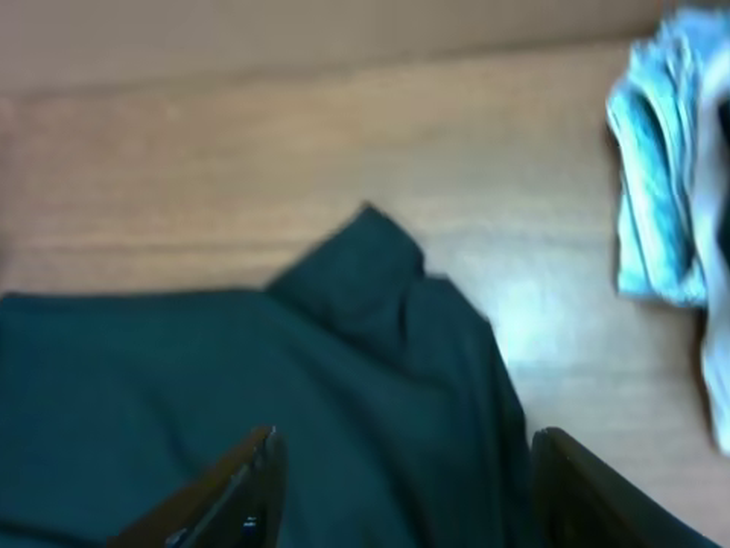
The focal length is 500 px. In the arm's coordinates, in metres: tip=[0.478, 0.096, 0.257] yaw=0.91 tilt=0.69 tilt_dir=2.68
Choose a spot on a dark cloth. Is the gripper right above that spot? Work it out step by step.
Dark cloth: at (344, 356)
Where the gripper would land: (468, 411)
Error right in the image ≈ -0.090 m
Error up in the image ≈ 0.038 m
Image right, in the arm's axes = (cos(yaw), sin(yaw)) = (cos(0.91), sin(0.91)) = (0.614, 0.790)
Image up, in the arm's axes = (-sin(yaw), cos(yaw)) = (-0.790, 0.614)
Move = error right * image right + error up * image up = -0.090 * (0.614, 0.790) + 0.038 * (-0.790, 0.614) = (-0.085, -0.048) m
New position = tip + move = (0.478, 0.096) + (-0.085, -0.048) = (0.393, 0.048) m
Distance to move = sqrt((-0.085)^2 + (-0.048)^2) = 0.098 m
Lined up (within 0.02 m)? 0.098 >= 0.02, so no
